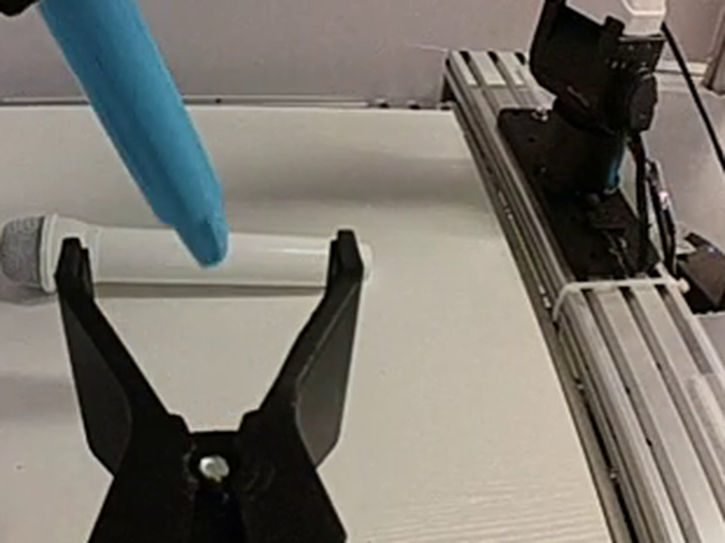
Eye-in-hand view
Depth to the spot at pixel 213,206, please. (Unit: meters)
0.310 m.
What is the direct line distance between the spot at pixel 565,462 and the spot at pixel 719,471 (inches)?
3.7 in.
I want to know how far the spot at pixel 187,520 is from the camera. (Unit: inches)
3.3 in.
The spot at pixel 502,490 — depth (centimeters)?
41.8 cm.
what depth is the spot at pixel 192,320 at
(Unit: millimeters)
479 mm.
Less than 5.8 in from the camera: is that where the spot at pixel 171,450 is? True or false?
True.
